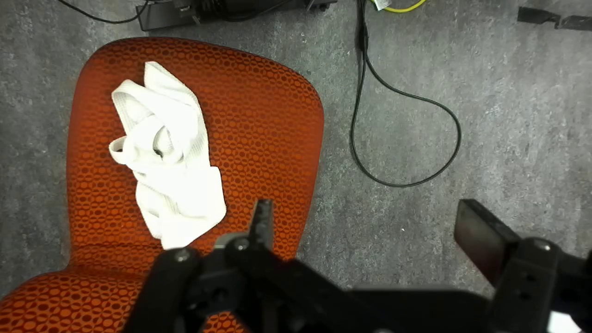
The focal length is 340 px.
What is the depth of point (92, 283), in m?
0.556
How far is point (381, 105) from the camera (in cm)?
122.5
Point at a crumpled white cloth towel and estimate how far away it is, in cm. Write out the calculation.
Pixel: (189, 189)
Opposite edges: (131, 80), (206, 231)
Apparent span = √((206 - 131)² + (231 - 80)²) = 169 px
Real span ≈ 32.5 cm
Distance from the camera = focal length × real span / apparent span = 340 × 32.5 / 169 = 65.4 cm
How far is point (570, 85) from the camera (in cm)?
129.8
